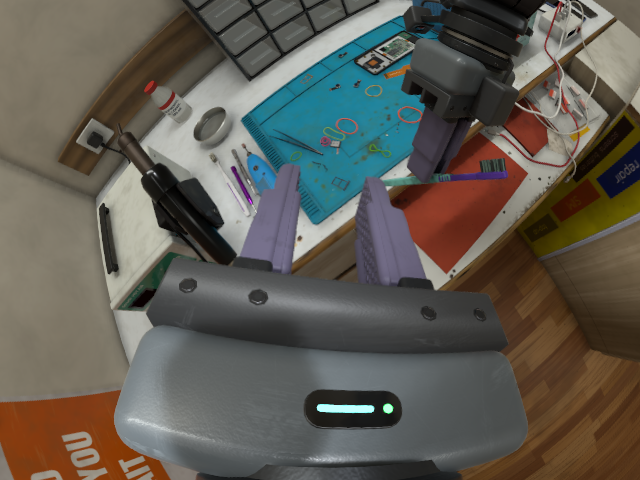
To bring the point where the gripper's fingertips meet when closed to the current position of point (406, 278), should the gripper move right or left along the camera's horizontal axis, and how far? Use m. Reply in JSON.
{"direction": "right", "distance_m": 0.023}

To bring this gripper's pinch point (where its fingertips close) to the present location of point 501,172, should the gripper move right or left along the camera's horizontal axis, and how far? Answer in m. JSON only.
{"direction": "right", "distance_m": 0.141}

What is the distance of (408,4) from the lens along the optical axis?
46.9 centimetres

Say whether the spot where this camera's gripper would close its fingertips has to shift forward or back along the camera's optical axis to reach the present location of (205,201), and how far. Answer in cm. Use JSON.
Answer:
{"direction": "forward", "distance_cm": 18.0}

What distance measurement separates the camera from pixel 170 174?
11.27 inches

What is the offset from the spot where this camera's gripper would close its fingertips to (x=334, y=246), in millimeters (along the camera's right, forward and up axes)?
(20, 317, -38)

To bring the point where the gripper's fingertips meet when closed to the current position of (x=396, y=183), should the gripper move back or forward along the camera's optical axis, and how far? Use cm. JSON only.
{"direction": "forward", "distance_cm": 15.5}

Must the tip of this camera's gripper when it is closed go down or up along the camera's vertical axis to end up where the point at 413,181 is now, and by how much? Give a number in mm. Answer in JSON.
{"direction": "up", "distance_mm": 37}

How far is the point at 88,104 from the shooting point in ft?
1.506

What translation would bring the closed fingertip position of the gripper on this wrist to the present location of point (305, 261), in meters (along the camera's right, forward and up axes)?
(-0.027, 0.258, -0.059)

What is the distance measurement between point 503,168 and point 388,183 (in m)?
0.156

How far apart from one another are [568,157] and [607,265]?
477mm

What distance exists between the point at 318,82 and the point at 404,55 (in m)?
0.179

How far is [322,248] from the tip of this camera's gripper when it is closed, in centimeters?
25.7

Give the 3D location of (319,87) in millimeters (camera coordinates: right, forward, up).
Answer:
(-1, 472, 295)

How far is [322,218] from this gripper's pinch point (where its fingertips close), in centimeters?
25.5

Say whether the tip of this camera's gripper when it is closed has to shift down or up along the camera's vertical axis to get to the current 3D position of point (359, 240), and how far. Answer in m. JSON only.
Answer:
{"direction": "down", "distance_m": 0.027}

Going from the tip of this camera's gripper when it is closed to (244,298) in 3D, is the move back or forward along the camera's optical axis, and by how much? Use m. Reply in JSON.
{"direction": "back", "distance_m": 0.090}

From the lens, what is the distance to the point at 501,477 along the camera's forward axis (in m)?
0.698

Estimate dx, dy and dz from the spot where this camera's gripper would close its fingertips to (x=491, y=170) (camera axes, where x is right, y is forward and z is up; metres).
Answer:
(0.138, 0.041, 0.031)
